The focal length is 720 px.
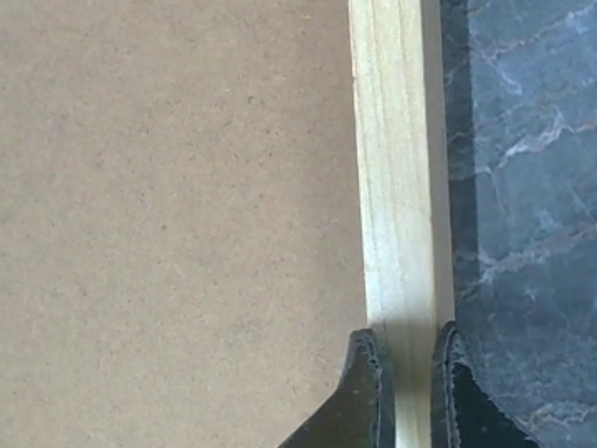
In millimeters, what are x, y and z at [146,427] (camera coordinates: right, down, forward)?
(-38, 52, 189)

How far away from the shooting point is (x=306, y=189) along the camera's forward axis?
0.169 m

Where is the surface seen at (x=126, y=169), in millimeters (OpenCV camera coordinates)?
(-41, -13, 187)

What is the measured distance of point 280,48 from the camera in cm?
16.9

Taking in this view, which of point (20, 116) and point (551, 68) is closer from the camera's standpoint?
point (551, 68)

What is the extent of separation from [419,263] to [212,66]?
71 mm

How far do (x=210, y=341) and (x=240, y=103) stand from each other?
0.058 meters

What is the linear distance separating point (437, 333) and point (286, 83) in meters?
0.069

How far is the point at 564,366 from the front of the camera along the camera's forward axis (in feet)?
0.473

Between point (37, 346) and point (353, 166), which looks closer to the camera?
point (353, 166)

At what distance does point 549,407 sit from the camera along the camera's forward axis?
5.75 inches

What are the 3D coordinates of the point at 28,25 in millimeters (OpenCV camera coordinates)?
(-65, -49, 196)

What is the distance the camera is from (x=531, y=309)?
5.79 inches

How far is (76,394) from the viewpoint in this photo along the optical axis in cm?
19.7

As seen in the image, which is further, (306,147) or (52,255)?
(52,255)

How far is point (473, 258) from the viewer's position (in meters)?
0.152

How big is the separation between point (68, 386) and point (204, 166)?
7.0 cm

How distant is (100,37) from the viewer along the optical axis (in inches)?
7.38

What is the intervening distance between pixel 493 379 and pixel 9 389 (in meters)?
0.131

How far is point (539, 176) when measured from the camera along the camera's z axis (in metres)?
0.145

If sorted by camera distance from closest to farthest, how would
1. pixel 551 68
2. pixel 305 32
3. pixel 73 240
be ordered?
1. pixel 551 68
2. pixel 305 32
3. pixel 73 240

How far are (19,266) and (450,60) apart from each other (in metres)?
0.124

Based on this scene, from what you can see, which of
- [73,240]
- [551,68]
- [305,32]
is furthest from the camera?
[73,240]
